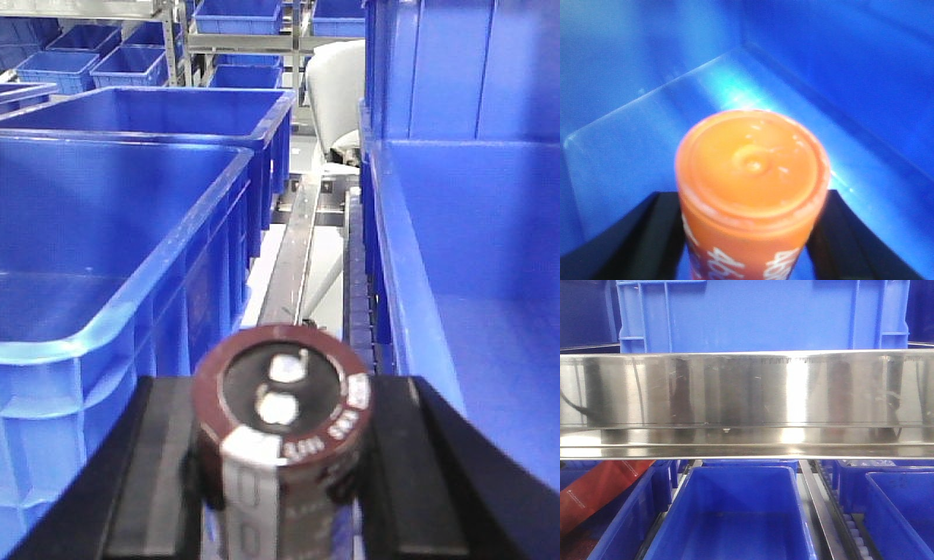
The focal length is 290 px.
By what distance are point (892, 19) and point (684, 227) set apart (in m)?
0.219

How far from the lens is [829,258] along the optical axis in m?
0.075

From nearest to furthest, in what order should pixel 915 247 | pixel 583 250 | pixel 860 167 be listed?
pixel 583 250
pixel 915 247
pixel 860 167

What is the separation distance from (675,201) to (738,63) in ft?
1.012

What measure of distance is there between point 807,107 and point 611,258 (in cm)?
30.3

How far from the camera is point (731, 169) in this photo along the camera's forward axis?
82 millimetres

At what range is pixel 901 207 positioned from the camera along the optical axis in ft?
0.856

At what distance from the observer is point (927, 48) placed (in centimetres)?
20.9

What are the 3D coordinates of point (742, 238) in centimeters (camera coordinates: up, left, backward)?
(-2.8, -0.1, -7.3)

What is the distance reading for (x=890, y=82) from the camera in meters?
0.255

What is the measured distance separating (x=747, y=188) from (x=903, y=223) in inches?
9.20

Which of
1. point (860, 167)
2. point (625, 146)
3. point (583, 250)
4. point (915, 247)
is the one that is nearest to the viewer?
point (583, 250)

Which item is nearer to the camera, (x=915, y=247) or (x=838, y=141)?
(x=915, y=247)

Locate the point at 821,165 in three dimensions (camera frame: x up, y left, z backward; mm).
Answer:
(-11, -23, -84)

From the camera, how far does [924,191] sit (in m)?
0.268

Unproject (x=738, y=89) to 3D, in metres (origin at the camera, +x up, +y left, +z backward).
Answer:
(0.048, 0.002, -0.361)

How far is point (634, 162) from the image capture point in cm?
31.7

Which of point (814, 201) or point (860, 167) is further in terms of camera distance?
point (860, 167)

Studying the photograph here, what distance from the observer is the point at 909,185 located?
27.3 centimetres

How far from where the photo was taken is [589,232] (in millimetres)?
290

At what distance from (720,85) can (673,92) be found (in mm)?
64

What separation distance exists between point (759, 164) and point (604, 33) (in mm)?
274

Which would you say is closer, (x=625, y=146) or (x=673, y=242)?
(x=673, y=242)
